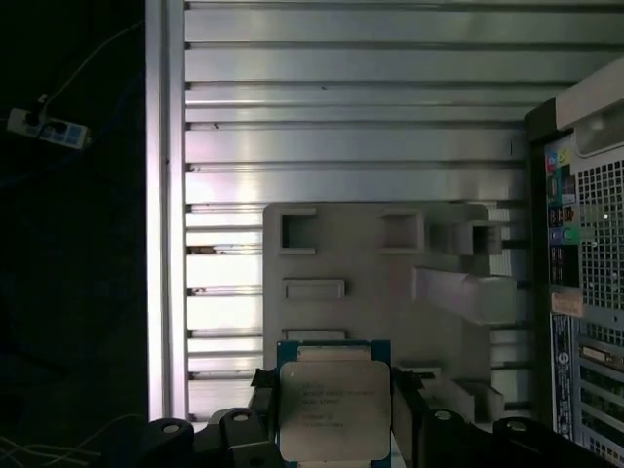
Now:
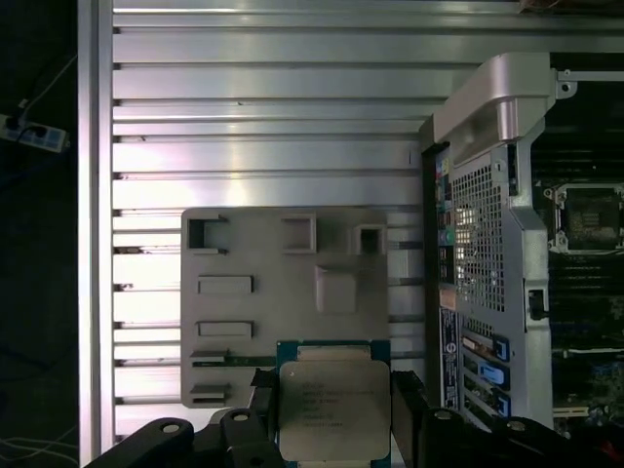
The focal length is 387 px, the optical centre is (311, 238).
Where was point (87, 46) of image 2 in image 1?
[156, 22]
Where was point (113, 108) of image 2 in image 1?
[185, 92]
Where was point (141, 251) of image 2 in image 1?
[215, 250]
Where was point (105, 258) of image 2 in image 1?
[177, 259]
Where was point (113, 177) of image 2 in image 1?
[186, 169]
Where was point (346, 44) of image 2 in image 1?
[441, 22]
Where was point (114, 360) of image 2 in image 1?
[188, 372]
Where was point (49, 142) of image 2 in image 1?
[69, 139]
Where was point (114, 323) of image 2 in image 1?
[187, 331]
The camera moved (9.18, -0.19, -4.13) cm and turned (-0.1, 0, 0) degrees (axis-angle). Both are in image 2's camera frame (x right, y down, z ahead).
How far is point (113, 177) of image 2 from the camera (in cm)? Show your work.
Same point in image 1: (186, 169)
Lens distortion: small
Without the rotation = (186, 169) rotated by (0.1, 0, 0) degrees = (186, 168)
Shift in x = 186 − 113 = 73 px
Pixels from centre = 186 − 311 = -125 px
Depth = (focal length × move right − pixels from centre × move ahead) / shift = (387 × 9.18 − (-125) × (-4.13)) / 73 = (3552.66 − 516.25) / 73 = 3036.41 / 73 = 41.6 cm
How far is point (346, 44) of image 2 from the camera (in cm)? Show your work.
Same point in image 1: (441, 22)
Lens distortion: small
Without the rotation = (441, 22) rotated by (0.1, 0, 0) degrees = (441, 21)
Shift in x = 441 − 346 = 95 px
Pixels from centre = 441 − 311 = 130 px
Depth = (focal length × move right − pixels from centre × move ahead) / shift = (387 × 9.18 − 130 × (-4.13)) / 95 = (3552.66 − (-536.9)) / 95 = 4089.56 / 95 = 43.0 cm
